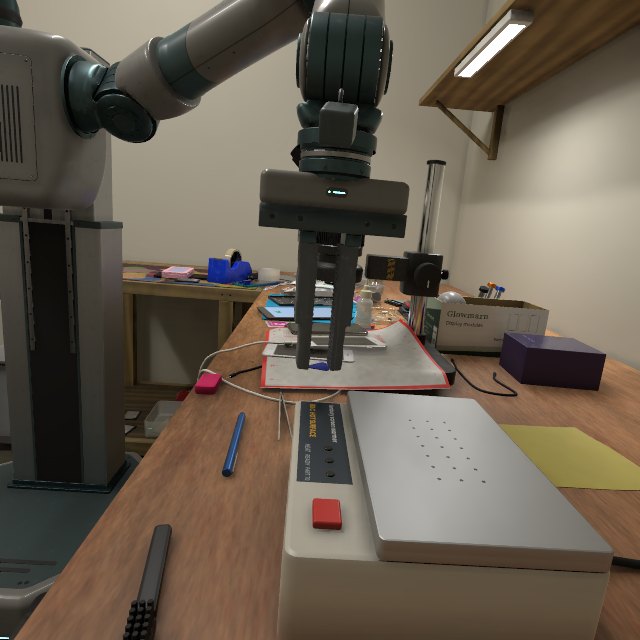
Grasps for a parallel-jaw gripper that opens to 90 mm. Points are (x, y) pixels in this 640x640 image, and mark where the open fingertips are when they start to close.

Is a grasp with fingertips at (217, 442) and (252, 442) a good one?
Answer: Yes

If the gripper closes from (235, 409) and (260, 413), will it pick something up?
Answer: No

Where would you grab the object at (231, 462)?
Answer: [[219, 441], [250, 443]]

